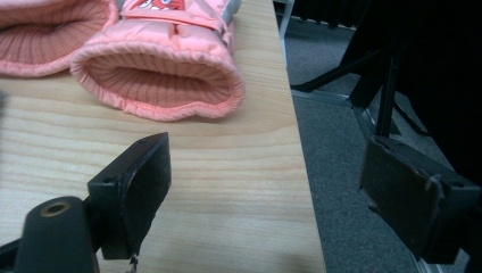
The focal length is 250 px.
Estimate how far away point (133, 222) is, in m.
0.07
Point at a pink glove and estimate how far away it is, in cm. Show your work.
Pixel: (155, 66)
Opposite edges: (72, 60), (232, 60)
Size in the image = 232 - 72 = 160 px
Actual size ≈ 8.9 cm
Distance = focal length * actual size / size in the image = 250 * 8.9 / 160 = 13.9 cm
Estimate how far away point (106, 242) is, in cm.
6.3
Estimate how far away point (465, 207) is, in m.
0.06
